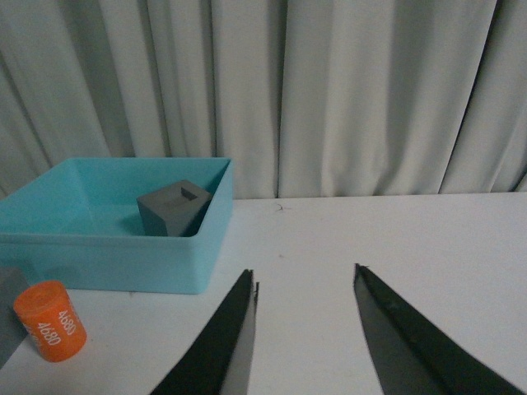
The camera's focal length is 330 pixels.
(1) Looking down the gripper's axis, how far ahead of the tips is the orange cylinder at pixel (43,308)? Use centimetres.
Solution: 15.4 centimetres
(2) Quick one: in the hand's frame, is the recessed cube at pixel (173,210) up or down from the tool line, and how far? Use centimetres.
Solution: 18.1 centimetres down
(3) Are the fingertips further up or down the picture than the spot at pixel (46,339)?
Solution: up
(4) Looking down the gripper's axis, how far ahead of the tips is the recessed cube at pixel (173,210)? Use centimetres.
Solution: 33.2 centimetres
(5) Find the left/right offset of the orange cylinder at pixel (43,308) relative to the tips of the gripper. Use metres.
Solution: 0.232 metres to the left
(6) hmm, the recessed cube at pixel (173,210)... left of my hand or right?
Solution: left
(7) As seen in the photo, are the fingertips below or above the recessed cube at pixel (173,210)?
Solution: below
